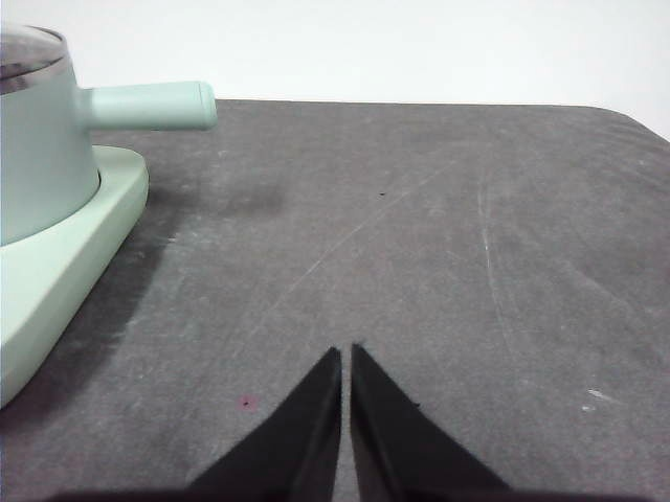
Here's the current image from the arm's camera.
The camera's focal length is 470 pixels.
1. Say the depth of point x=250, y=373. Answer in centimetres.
Roughly 26.5 centimetres from the viewpoint.
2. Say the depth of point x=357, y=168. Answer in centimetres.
Roughly 50.3 centimetres from the viewpoint.
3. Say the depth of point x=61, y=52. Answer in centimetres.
Roughly 27.7 centimetres from the viewpoint.
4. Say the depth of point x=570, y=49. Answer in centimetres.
Roughly 66.3 centimetres from the viewpoint.
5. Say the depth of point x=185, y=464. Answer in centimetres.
Roughly 22.0 centimetres from the viewpoint.
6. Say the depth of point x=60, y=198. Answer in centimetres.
Roughly 28.5 centimetres from the viewpoint.
